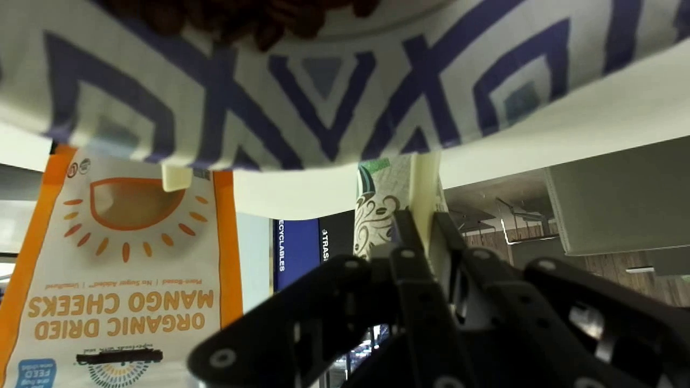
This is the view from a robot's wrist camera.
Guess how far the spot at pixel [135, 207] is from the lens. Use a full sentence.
The z-distance from the camera to the spot at pixel [135, 207] is 254 mm.

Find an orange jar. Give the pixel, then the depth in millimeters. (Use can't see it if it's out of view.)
can't see it

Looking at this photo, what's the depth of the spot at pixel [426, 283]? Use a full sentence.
Looking through the camera, the spot at pixel [426, 283] is about 104 mm away.

